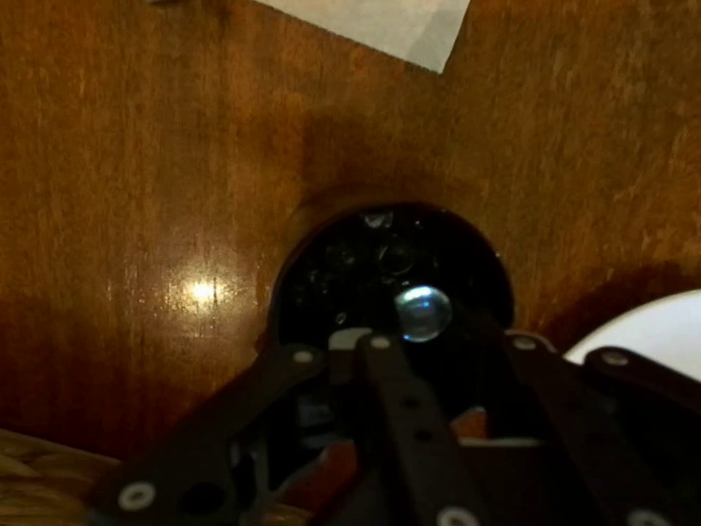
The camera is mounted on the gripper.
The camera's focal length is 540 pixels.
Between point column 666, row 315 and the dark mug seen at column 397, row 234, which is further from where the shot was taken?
point column 666, row 315
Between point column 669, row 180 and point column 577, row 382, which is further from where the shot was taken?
point column 669, row 180
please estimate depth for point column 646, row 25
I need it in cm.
around 26.1 centimeters
